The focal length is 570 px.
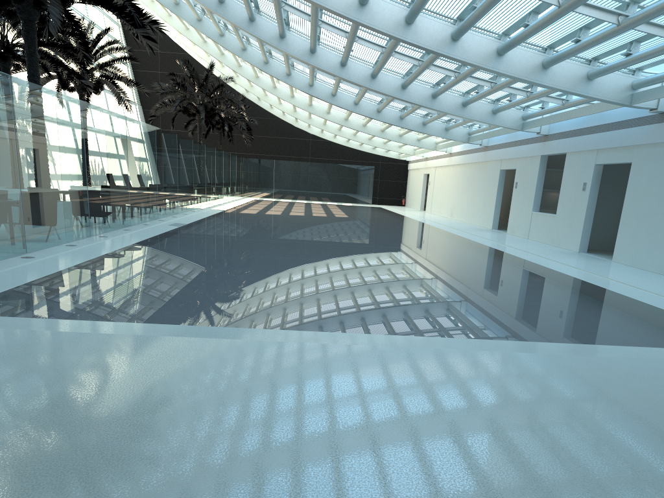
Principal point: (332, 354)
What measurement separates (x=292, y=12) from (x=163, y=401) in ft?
43.0

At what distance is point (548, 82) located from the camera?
11375 mm

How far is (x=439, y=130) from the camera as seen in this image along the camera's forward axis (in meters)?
23.0

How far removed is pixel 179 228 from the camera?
15354 mm

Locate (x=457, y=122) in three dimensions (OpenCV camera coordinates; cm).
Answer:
(470, -866, 2116)

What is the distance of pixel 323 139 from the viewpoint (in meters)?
40.5

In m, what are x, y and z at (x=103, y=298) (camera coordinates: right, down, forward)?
(-2.66, -0.65, 6.58)

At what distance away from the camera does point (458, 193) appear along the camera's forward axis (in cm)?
2766

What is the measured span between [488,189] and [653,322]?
1713 cm

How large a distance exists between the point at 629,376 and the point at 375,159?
39.0m

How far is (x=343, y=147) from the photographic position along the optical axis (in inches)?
1602

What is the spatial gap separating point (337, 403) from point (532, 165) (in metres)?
17.4

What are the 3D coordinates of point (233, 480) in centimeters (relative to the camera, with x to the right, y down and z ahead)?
(-48, 61, 274)

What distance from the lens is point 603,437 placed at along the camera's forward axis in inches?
138

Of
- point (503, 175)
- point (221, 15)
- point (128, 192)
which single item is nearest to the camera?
point (128, 192)

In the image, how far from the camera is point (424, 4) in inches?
383

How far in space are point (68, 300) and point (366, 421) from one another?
4.40 meters

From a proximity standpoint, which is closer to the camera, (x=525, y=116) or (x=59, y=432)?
(x=59, y=432)

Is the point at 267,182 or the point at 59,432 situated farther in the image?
the point at 267,182

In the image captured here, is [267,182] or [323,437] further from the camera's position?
[267,182]

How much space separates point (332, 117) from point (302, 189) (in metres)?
12.1

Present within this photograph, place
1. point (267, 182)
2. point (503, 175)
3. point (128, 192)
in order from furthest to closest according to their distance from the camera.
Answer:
point (267, 182), point (503, 175), point (128, 192)

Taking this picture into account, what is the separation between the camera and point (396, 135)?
28687 millimetres
